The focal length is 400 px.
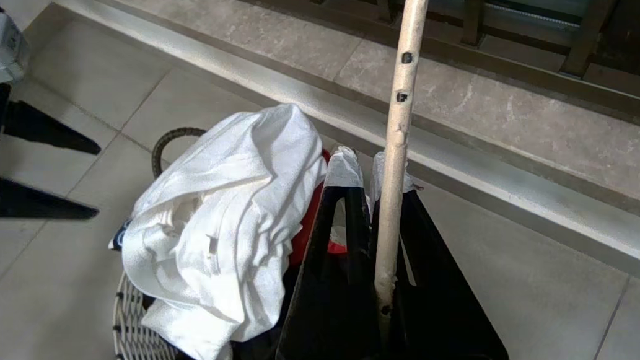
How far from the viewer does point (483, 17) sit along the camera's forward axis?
513mm

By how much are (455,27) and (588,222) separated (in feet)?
1.177

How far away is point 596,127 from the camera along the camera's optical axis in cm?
47.8

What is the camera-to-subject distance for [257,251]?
1.287 feet

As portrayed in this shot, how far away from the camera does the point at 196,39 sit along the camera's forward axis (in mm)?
840

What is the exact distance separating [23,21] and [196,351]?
4.803 ft

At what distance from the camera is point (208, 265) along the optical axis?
40.2 cm

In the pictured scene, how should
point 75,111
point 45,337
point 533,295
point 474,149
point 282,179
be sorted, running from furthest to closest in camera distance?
point 75,111 → point 45,337 → point 533,295 → point 474,149 → point 282,179

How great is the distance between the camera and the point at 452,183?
742 millimetres

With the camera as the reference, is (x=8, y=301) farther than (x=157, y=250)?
Yes

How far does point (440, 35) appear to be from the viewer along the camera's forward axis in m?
0.541

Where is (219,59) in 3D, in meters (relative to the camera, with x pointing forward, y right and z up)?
(0.930, -0.229, 0.277)

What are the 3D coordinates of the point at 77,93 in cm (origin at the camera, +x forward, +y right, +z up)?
(127.1, -75.3, 26.8)

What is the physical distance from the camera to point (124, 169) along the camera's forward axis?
3.559 feet

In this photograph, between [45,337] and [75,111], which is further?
[75,111]

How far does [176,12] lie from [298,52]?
1.057ft

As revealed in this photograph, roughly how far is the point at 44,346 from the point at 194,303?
2.537 feet

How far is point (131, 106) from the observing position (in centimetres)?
117.3

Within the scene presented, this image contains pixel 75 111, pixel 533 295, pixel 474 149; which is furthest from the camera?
pixel 75 111

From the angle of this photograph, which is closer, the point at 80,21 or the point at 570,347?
the point at 570,347

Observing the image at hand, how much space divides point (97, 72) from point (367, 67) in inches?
40.54

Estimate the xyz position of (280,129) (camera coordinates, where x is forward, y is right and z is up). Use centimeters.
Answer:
(42.9, -4.2, 5.4)

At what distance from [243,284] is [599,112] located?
46.4 centimetres
